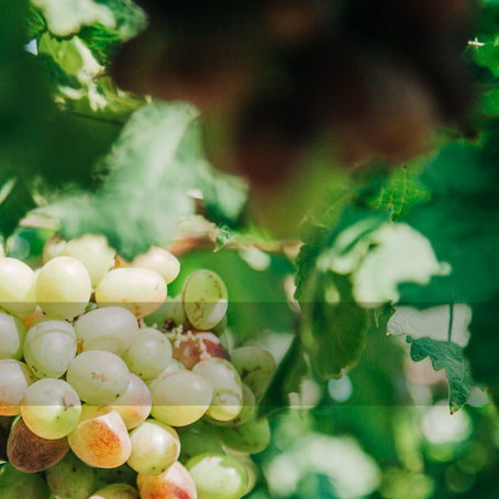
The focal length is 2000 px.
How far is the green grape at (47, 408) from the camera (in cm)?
68.1
